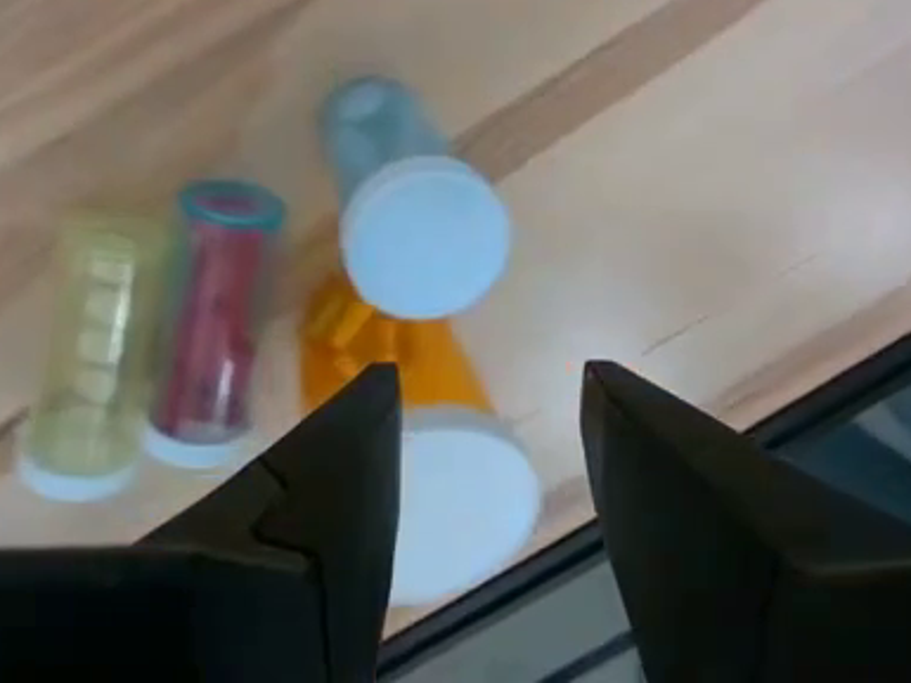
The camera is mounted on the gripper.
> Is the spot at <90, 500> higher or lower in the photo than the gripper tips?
lower
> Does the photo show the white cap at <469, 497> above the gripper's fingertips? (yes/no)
no
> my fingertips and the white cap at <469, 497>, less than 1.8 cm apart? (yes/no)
no
